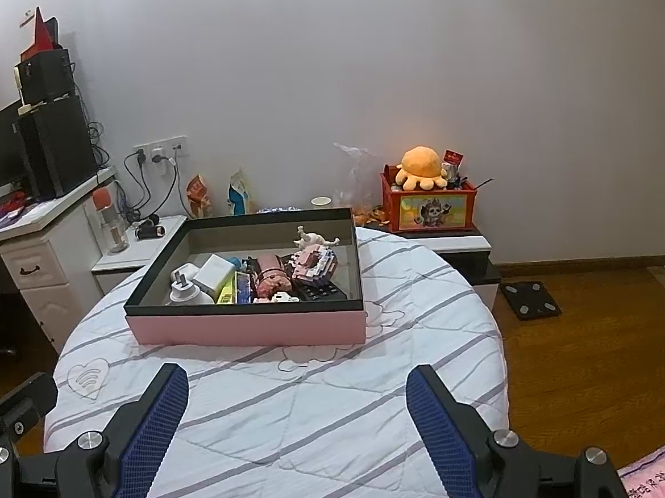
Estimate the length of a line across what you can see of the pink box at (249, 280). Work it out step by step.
Actual size ~ 30.1 cm
Endpoints: (137, 286), (359, 276)
Apparent size = sqrt((359 - 137)**2 + (286 - 276)**2) = 222 px
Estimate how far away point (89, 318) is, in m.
0.463
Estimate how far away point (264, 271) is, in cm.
43.8
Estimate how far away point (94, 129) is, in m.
1.258
